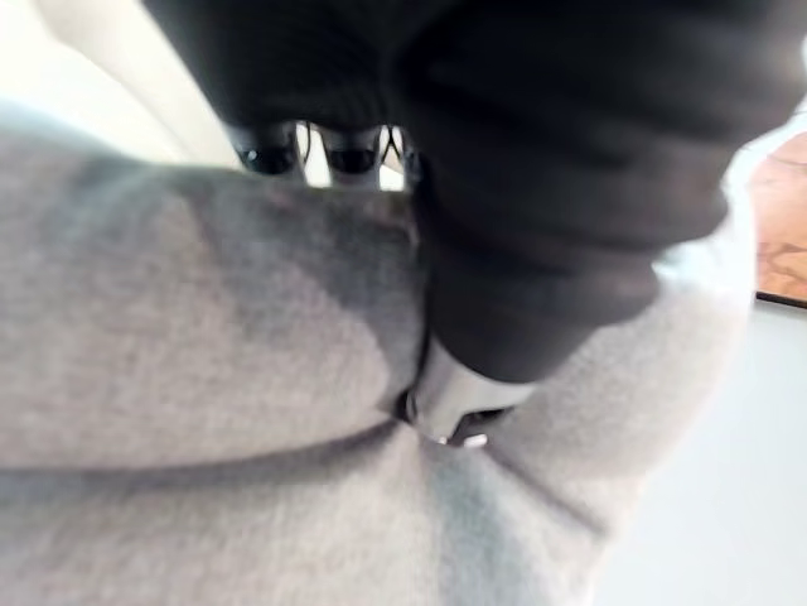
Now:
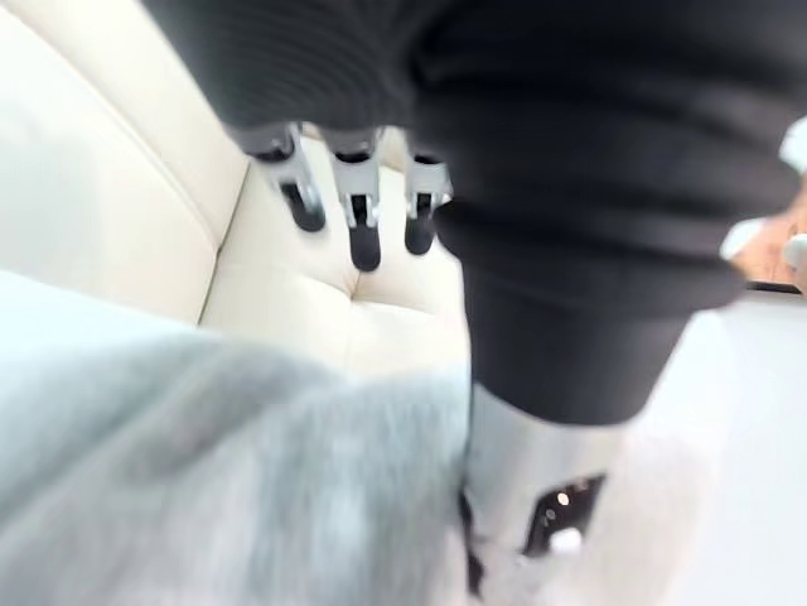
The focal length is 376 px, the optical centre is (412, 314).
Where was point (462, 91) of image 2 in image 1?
on the gripper
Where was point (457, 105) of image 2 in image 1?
on the gripper
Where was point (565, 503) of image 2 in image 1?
moved
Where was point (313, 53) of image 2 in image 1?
on the gripper
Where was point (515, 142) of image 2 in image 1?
on the gripper
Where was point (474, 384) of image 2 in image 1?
on the gripper
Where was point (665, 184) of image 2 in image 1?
on the gripper
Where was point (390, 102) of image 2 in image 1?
on the gripper
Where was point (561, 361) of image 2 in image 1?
on the gripper
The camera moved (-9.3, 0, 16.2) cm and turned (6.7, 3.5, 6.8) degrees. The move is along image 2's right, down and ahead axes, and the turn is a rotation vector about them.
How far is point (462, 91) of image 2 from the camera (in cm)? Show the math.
Same point in image 1: it moves with the camera, so can't triangulate
Depth by eye ≈ 5.0 cm
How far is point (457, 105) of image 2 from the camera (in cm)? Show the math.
Same point in image 1: it moves with the camera, so can't triangulate
Depth by eye ≈ 5.1 cm
